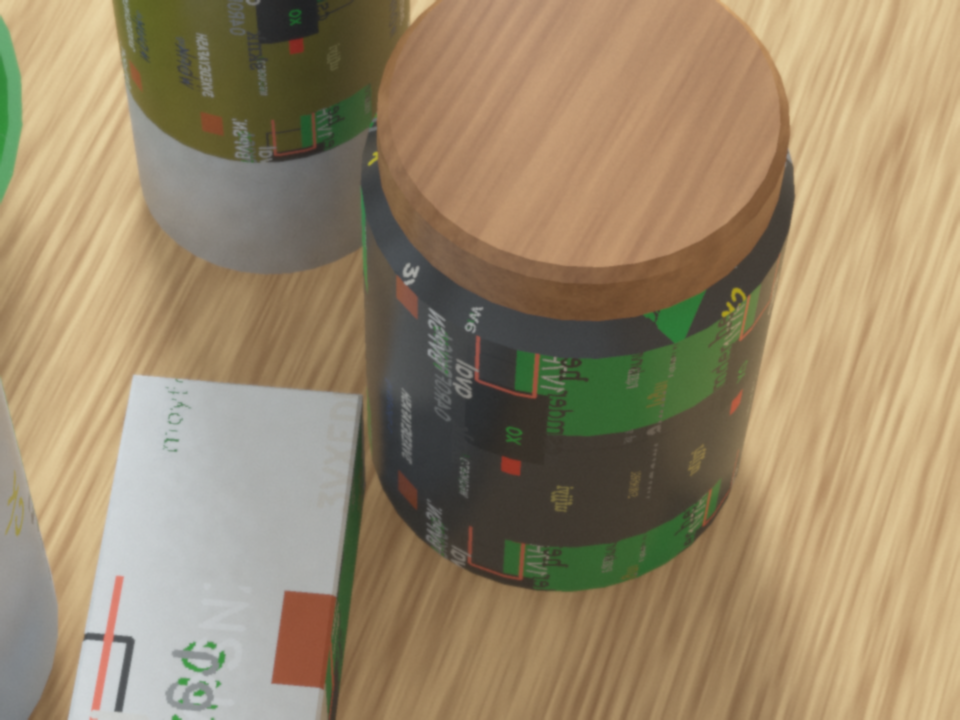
[INFO] the jar seen at column 570, row 278 depth from viewpoint (inches): 16.5
[INFO] point column 351, row 382 depth from viewpoint (inches): 21.1
[INFO] point column 455, row 575 depth from viewpoint (inches): 20.2
